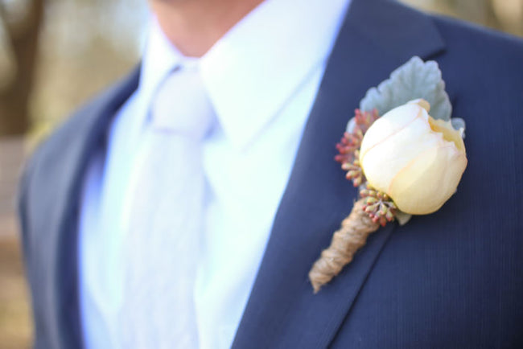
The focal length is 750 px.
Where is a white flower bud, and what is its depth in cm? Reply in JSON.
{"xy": [413, 158], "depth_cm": 31.0}
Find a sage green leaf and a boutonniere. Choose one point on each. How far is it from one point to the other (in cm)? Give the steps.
Sage green leaf: at (410, 89), depth ≈ 34.1 cm
Boutonniere: at (396, 160), depth ≈ 31.4 cm
Difference across the image ≈ 3.5 cm
Depth difference = 34.1 − 31.4 = 2.7 cm
Total distance = √(difference across the image² + depth difference²) = √(3.5² + 2.7²) = 4.4 cm
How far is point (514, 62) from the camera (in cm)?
36.4
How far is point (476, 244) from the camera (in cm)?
33.2
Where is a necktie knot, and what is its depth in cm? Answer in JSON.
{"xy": [183, 105], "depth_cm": 40.7}
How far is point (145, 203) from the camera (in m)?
0.407
